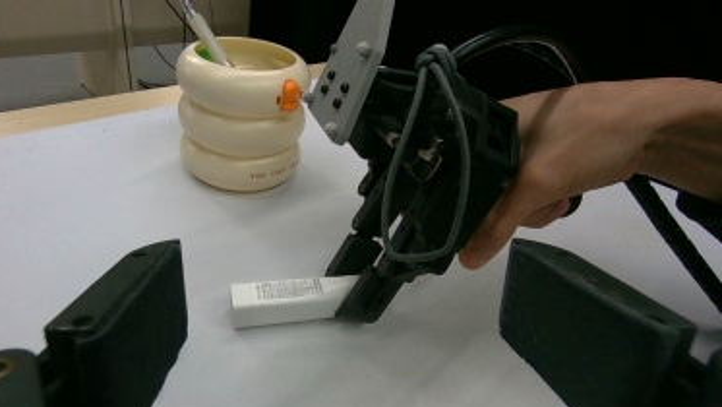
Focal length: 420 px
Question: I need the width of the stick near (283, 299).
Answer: 23 millimetres

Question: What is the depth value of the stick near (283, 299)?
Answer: 237 millimetres

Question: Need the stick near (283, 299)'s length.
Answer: 65 millimetres

